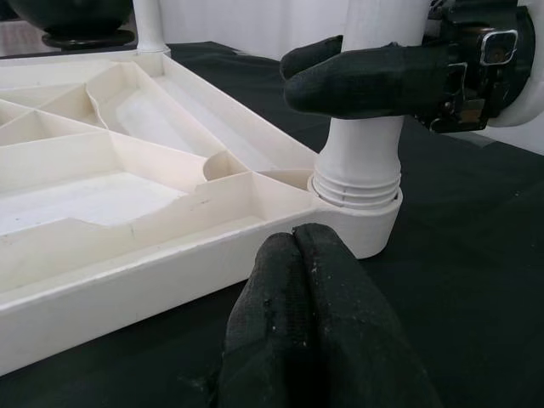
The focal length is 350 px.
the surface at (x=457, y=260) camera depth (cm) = 19
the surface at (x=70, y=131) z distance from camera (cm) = 24
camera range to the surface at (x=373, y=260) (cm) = 19
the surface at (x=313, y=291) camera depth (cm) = 7
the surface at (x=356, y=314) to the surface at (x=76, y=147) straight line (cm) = 21
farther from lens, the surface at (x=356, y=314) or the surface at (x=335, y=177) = surface at (x=335, y=177)
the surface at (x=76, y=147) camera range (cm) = 21
